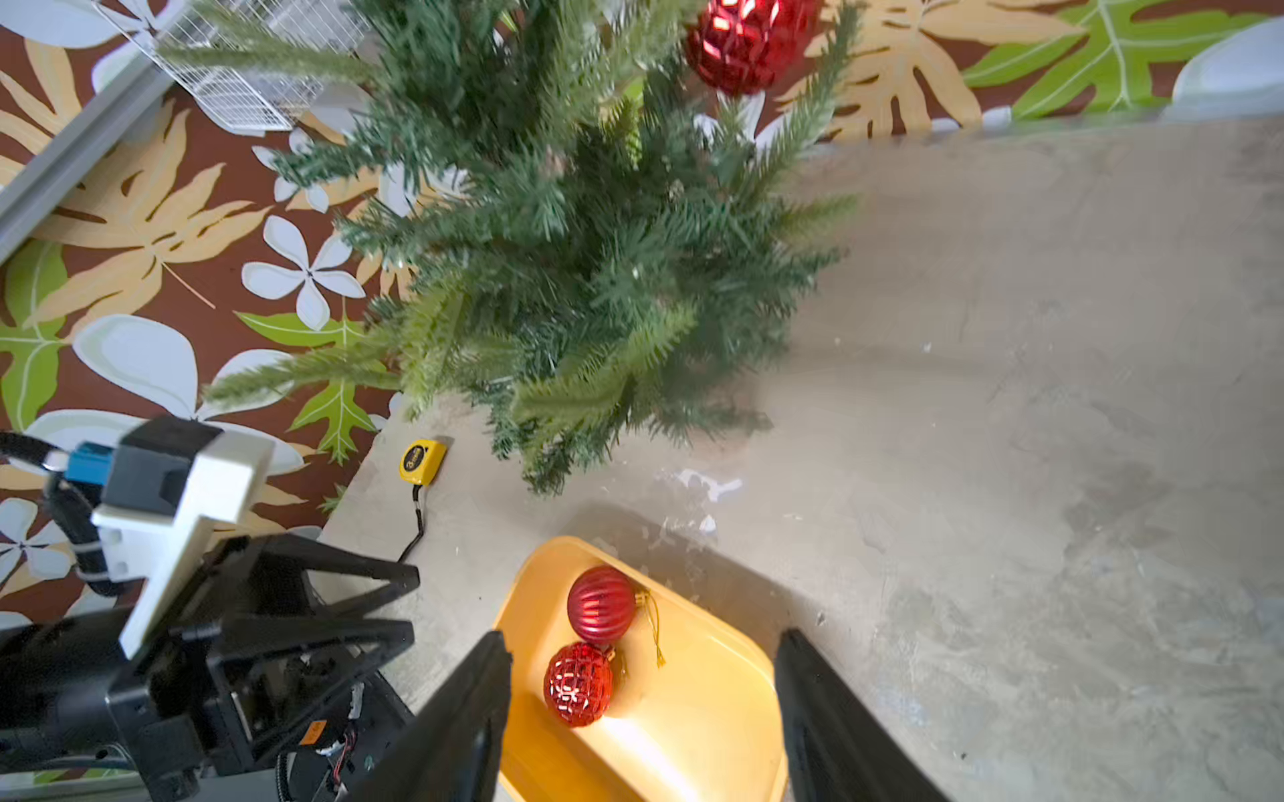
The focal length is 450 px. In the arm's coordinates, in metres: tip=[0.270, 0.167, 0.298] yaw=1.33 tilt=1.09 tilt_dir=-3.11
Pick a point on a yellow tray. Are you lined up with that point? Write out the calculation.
Yellow tray: pixel (684, 742)
Where the gripper would land, going straight down: (829, 693)
Offset right in the picture ≈ -0.109 m
Offset up in the picture ≈ -0.029 m
Picture right, in the arm's axes = (cos(yaw), sin(yaw)) = (cos(1.33), sin(1.33)) = (0.238, 0.971)
Picture up, in the arm's axes = (-sin(yaw), cos(yaw)) = (-0.971, 0.238)
Move = offset right × picture right + offset up × picture up = -0.109 × (0.238, 0.971) + (-0.029) × (-0.971, 0.238) = (0.002, -0.113) m
Goal = tip + move = (0.270, 0.167) + (0.002, -0.113) = (0.272, 0.054) m
Distance to move = √(0.002² + (-0.113)²) = 0.113 m
Lined up (within 0.02 m)? 0.113 ≥ 0.02, so no
